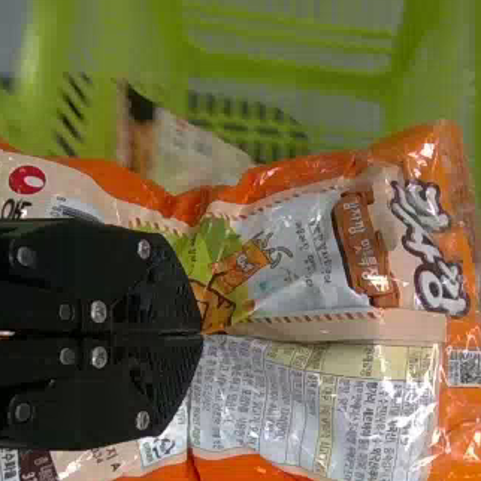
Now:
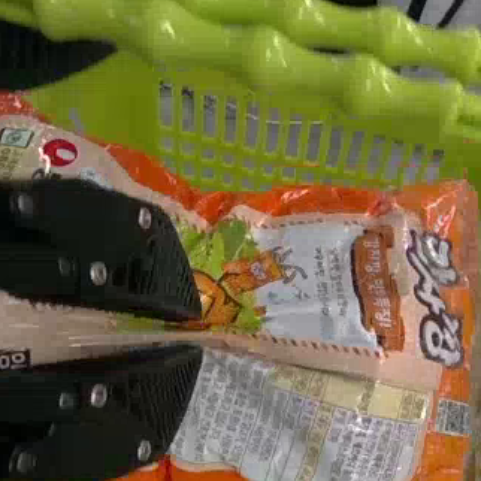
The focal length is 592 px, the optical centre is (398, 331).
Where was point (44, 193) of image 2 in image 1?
on the gripper
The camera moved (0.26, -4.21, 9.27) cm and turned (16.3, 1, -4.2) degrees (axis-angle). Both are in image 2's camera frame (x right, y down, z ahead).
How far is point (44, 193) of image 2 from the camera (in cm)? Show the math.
Match in image 1: it moves with the camera, so can't triangulate
Depth by eye ~ 11.4 cm
